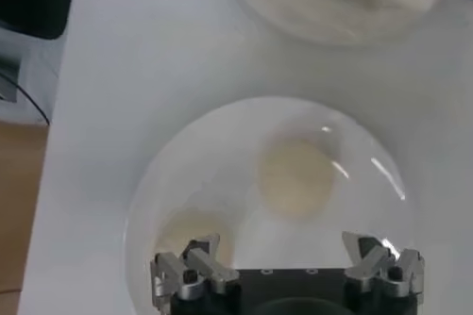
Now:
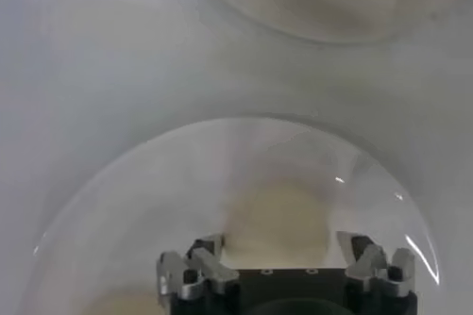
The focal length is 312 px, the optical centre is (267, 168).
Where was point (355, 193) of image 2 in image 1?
[350, 153]
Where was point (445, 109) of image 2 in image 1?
[420, 97]
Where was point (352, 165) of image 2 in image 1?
[348, 132]
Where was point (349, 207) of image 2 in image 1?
[345, 163]
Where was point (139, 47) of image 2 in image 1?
[202, 44]
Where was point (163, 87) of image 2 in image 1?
[218, 73]
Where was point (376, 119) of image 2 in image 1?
[367, 102]
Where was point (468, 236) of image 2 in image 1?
[434, 192]
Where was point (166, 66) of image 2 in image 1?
[220, 58]
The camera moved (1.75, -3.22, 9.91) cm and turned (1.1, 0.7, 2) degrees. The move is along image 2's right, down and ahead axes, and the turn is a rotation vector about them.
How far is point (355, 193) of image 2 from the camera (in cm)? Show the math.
In image 1: (350, 153)
Lens distortion: small
Without the rotation = (350, 153) rotated by (-1.1, -0.7, -2) degrees = (345, 156)
Shift in y = 156 − 193 = -37 px
Pixels from centre = 156 − 168 = -12 px
Depth = (focal length × move down − pixels from centre × move ahead) ÷ shift = (312 × (-3.22) − (-12) × 9.91) ÷ (-37) = (-1004.64 − (-118.92)) ÷ (-37) = -885.72 ÷ (-37) = 23.9 cm
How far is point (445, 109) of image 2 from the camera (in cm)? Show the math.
In image 1: (420, 97)
Lens distortion: small
Without the rotation = (420, 97) rotated by (-1.1, -0.7, -2) degrees = (412, 98)
Shift in x = 412 − 445 = -33 px
Pixels from centre = 412 − 267 = 145 px
Depth = (focal length × move right − pixels from centre × move ahead) ÷ shift = (312 × 1.75 − 145 × 9.91) ÷ (-33) = (546 − 1436.95) ÷ (-33) = -890.95 ÷ (-33) = 27.0 cm
